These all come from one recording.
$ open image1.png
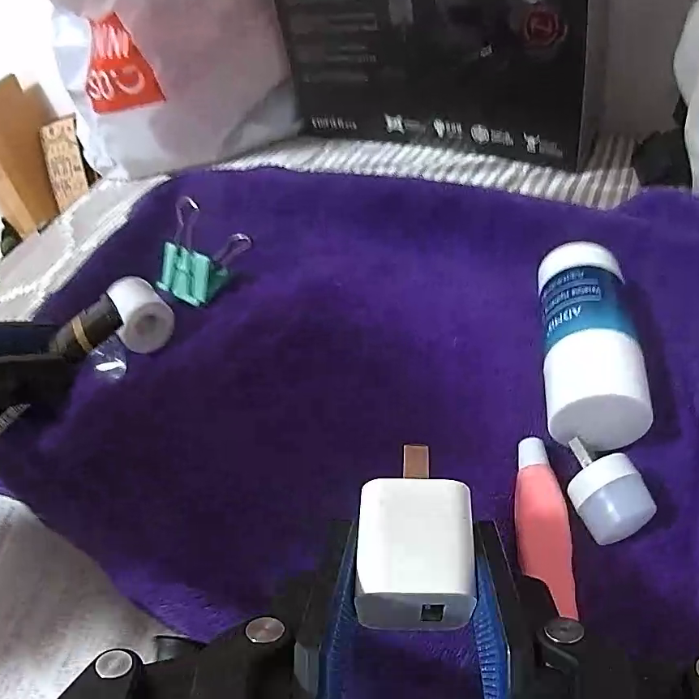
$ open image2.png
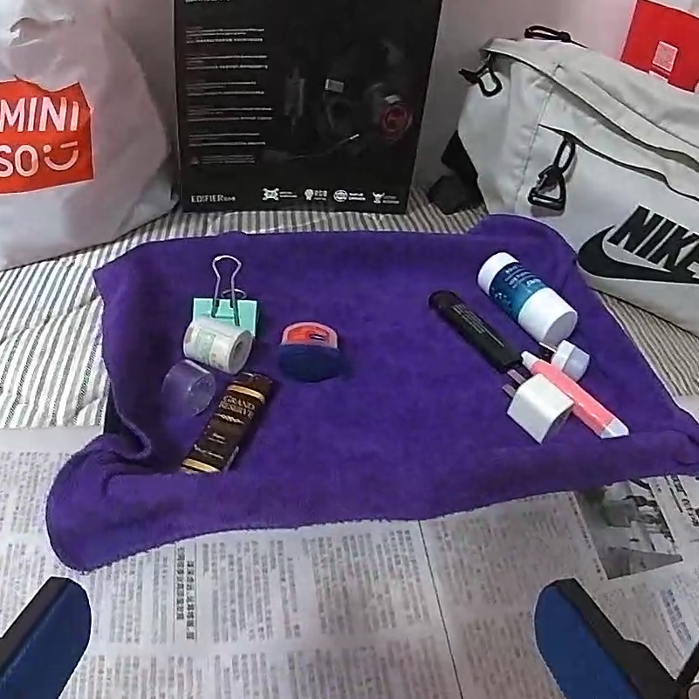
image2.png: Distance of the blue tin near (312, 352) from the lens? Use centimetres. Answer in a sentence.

It's roughly 30.9 cm from the lens.

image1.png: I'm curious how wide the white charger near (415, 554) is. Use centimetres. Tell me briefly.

2.5 cm, roughly.

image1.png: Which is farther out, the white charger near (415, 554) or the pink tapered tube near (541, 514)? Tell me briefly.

The pink tapered tube, I'd say.

